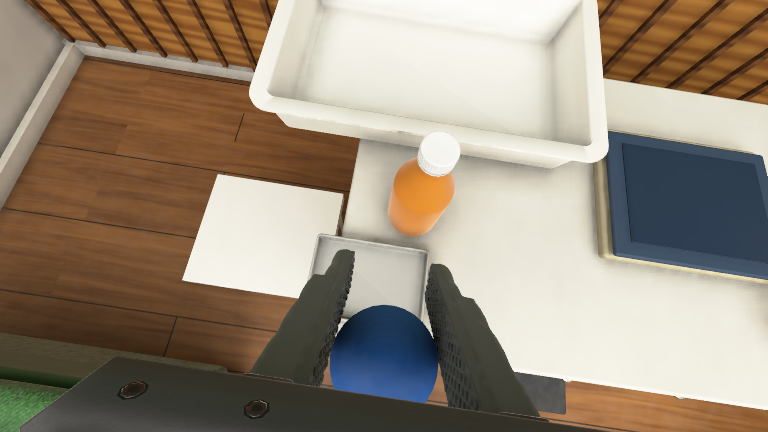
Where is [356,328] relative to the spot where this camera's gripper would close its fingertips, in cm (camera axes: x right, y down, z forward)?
(-1.6, 1.3, -6.1)

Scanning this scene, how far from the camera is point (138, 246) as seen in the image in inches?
47.32

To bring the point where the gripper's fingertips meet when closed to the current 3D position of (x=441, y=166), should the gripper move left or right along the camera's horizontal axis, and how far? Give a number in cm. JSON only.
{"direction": "right", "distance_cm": 3.9}

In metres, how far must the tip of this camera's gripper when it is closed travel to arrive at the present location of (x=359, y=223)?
0.194

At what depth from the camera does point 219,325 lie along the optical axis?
113.6 cm

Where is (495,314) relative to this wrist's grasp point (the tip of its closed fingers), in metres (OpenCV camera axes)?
(0.122, 0.075, 0.165)

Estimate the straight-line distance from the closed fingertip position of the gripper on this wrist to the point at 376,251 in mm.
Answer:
177

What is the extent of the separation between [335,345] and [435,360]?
45 mm

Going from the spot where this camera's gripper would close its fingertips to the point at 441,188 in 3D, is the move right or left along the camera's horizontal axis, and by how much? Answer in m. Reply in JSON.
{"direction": "right", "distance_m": 0.046}

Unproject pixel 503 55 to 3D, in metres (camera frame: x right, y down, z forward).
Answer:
(0.174, -0.233, 0.476)

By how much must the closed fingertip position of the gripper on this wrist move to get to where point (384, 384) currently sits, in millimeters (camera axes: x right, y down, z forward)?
(-4, 33, -70)

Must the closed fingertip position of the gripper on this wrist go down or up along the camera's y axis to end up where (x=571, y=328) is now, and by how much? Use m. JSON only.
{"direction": "down", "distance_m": 0.090}

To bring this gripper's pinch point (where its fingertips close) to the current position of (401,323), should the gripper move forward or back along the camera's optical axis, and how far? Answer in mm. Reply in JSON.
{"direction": "back", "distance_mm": 60}

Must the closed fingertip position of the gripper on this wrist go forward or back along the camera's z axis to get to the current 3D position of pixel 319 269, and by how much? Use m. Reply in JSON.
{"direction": "forward", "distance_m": 0.166}

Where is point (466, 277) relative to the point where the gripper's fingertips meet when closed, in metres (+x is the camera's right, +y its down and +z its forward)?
(0.092, 0.035, 0.176)

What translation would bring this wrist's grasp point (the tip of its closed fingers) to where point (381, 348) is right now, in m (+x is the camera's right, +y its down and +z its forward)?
(-0.005, 0.020, -0.066)

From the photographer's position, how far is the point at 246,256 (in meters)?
0.858

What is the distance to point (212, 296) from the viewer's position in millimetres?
1164

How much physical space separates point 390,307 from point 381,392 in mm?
35
